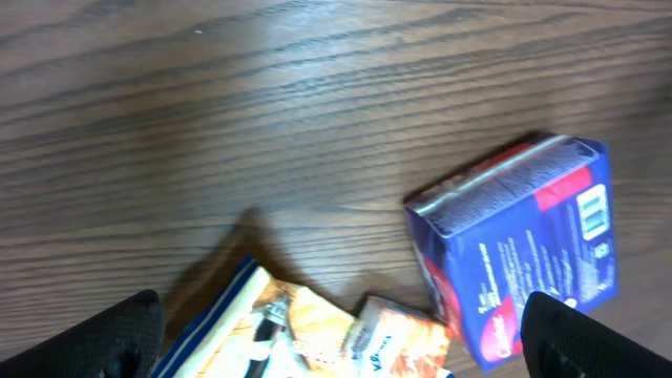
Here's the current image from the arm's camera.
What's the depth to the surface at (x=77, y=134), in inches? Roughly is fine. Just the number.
7
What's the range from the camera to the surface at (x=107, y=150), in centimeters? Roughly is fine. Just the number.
18
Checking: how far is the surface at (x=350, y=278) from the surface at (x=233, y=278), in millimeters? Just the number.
87
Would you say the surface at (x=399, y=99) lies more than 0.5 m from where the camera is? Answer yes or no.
no
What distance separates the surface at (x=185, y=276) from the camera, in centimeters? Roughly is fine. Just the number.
22
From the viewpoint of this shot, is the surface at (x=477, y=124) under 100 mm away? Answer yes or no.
no
